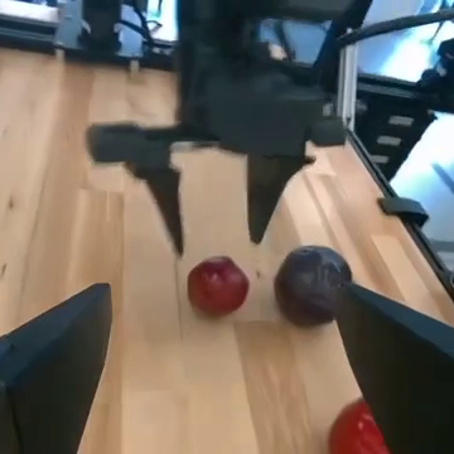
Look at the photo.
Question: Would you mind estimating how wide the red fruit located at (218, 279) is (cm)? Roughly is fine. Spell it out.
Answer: five centimetres

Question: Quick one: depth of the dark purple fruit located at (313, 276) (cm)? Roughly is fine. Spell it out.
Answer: thirty-one centimetres

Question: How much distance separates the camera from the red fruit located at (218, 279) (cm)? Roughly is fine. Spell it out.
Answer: thirty-one centimetres

